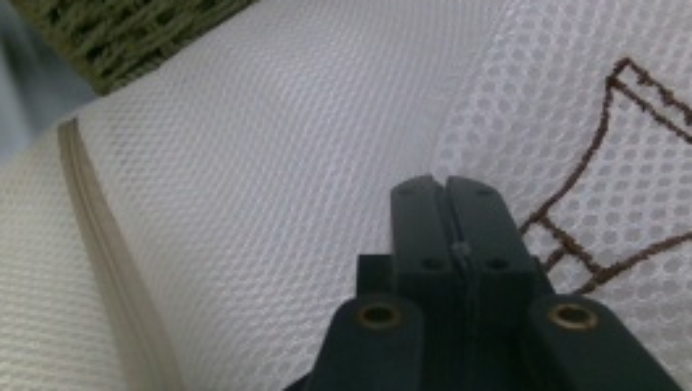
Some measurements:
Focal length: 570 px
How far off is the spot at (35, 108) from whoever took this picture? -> 25.5 cm
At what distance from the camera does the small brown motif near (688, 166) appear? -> 11.7 cm
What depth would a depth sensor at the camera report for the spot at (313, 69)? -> 19.2 cm
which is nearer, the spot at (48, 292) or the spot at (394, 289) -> the spot at (394, 289)
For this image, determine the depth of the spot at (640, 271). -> 10.0 cm
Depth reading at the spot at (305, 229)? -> 15.8 cm
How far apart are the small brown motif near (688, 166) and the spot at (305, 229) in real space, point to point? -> 9.5 cm
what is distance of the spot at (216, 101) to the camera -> 20.1 cm
